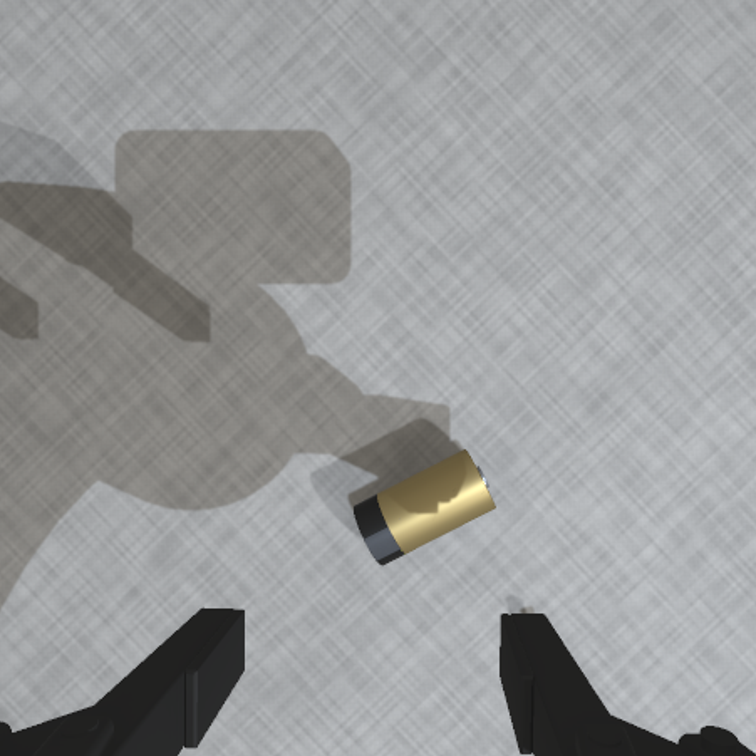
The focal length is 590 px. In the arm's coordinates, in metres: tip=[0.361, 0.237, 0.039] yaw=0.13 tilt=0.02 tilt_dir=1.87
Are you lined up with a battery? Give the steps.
Battery: pixel (423, 507)
Where the gripper would land: (394, 538)
Offset right in the image ≈ 0.011 m
Offset up in the image ≈ 0.012 m
Image right, in the arm's axes = (cos(yaw), sin(yaw)) = (cos(0.13), sin(0.13)) = (0.992, 0.130)
Image up, in the arm's axes = (-sin(yaw), cos(yaw)) = (-0.130, 0.992)
Move = offset right × image right + offset up × image up = 0.011 × (0.992, 0.130) + 0.012 × (-0.130, 0.992) = (0.009, 0.013) m
New position = tip + move = (0.361, 0.237) + (0.009, 0.013) = (0.370, 0.250) m
Length of the move = √(0.009² + 0.013²) = 0.016 m
Lined up (within 0.02 m)? 0.016 < 0.02, so yes
